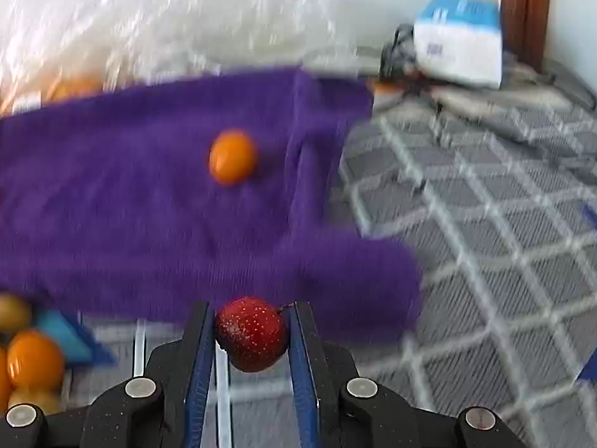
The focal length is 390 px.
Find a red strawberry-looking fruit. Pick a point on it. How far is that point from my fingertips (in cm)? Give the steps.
Where the fingertips would meet: at (253, 322), depth ~ 12.9 cm
Red strawberry-looking fruit: at (251, 332), depth ~ 10.6 cm
Forward = object depth - fingertip depth = 10.6 - 12.9 = -2.3 cm
Right of the fingertips ~ -0.1 cm
Down from the fingertips ~ -0.3 cm
Straight-line distance = sqrt(forward**2 + right**2 + down**2) = sqrt((-2.3)**2 + (-0.1)**2 + (-0.3)**2) = 2.3 cm
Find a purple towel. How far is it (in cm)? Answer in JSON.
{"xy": [110, 218], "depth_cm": 25.3}
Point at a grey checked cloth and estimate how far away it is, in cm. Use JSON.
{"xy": [524, 292], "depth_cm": 16.0}
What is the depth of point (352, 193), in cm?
23.5
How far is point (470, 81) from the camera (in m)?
0.319
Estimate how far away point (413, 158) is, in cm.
24.6
